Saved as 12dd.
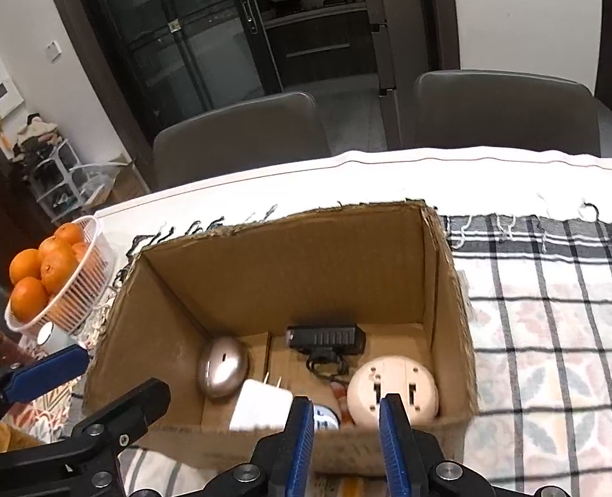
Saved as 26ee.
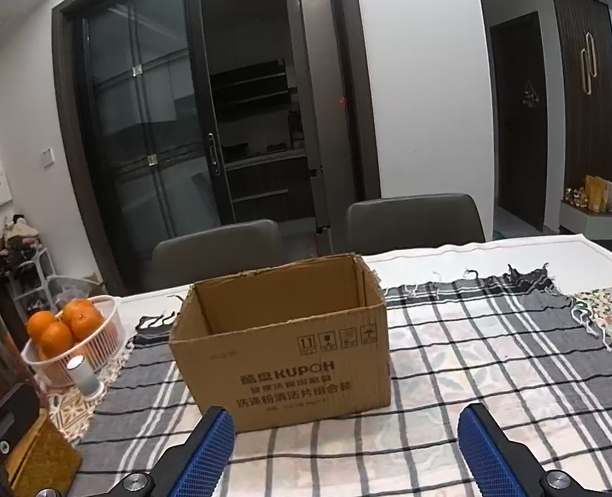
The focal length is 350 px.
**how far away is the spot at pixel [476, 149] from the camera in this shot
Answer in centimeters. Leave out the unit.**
152.0

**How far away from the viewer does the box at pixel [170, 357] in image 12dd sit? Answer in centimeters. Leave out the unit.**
28.3

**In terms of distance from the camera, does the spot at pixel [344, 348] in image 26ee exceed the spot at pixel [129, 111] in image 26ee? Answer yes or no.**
No

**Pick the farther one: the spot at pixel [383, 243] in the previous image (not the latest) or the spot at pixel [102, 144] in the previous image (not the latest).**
spot at pixel [102, 144] in the previous image (not the latest)

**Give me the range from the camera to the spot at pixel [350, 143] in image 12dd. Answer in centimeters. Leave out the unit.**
206.8

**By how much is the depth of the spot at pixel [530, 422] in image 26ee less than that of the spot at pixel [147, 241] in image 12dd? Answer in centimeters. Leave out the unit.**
27.2

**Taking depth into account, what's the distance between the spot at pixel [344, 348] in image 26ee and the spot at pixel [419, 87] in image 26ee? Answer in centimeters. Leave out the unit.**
145.8

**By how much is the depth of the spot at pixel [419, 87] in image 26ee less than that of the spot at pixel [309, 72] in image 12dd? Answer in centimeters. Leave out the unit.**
160.5

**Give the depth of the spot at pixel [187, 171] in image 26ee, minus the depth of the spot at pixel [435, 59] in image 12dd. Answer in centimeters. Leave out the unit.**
46.0

